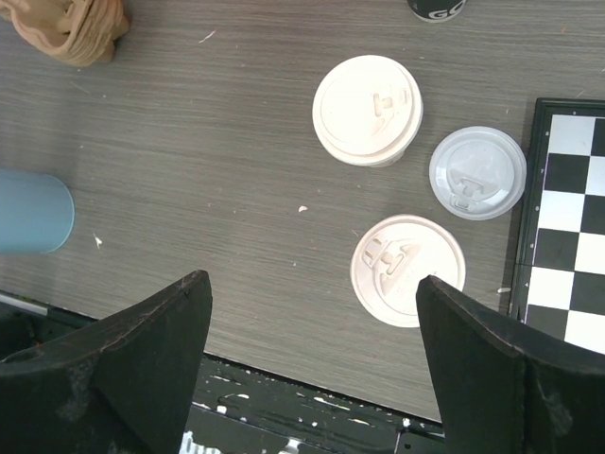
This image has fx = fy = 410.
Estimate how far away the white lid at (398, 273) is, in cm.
31.8
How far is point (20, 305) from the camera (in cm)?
55.9
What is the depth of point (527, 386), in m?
0.071
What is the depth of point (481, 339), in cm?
8.9
